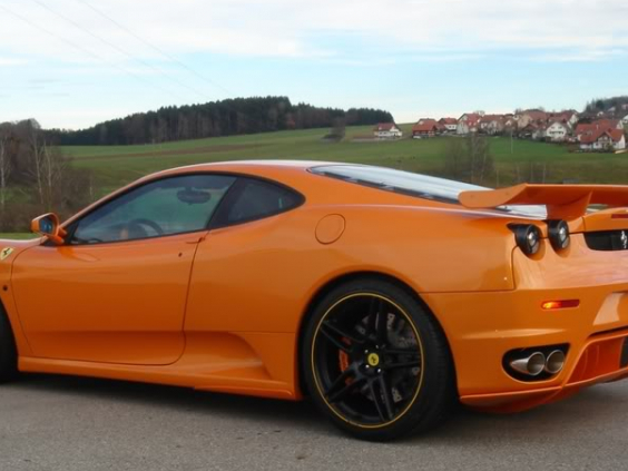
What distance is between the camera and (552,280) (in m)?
4.39

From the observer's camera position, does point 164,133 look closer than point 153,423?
No

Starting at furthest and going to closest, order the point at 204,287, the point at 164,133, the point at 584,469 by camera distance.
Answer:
the point at 164,133 > the point at 204,287 > the point at 584,469

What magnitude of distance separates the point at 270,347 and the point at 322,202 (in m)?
0.74

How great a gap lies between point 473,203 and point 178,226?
5.51ft

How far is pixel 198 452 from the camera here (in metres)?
4.59

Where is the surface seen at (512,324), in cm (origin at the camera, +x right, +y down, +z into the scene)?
(82, 37, 431)

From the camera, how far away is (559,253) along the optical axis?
4.53m

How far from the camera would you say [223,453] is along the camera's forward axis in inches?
180

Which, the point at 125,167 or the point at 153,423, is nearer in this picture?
the point at 153,423

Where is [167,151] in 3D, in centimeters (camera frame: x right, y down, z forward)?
(-666, -380, 4734)

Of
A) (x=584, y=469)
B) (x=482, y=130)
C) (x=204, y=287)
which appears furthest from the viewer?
(x=482, y=130)

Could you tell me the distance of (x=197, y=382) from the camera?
5182mm

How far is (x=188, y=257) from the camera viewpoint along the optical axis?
5.28 meters

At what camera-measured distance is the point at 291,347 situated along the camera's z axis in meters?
4.88

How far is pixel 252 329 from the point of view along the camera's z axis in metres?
5.01

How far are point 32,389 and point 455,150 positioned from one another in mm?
35293

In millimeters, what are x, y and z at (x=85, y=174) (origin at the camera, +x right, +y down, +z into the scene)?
(-12893, -3455, 58439)

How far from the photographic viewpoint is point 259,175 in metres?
5.31

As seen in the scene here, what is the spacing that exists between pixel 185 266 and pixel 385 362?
4.09ft

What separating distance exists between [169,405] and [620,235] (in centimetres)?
249

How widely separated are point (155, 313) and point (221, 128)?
3720cm

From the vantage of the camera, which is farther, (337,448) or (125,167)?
(125,167)
